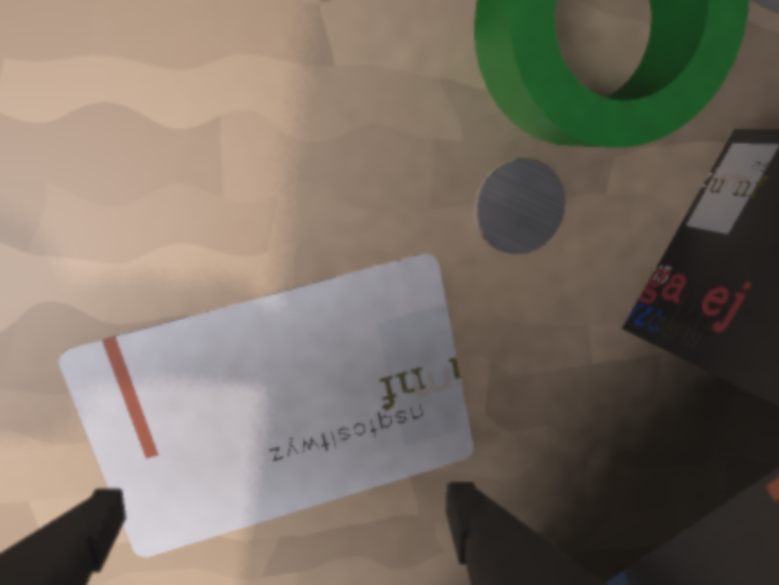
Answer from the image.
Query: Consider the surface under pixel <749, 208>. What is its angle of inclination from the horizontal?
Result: 90 deg
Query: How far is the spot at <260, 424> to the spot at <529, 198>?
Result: 3.2in
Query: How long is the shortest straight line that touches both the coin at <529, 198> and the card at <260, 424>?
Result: 0.5in
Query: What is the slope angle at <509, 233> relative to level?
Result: 0 deg
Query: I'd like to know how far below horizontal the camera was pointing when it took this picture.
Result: 71 deg
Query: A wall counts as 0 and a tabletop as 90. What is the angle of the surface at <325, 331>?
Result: 90 deg
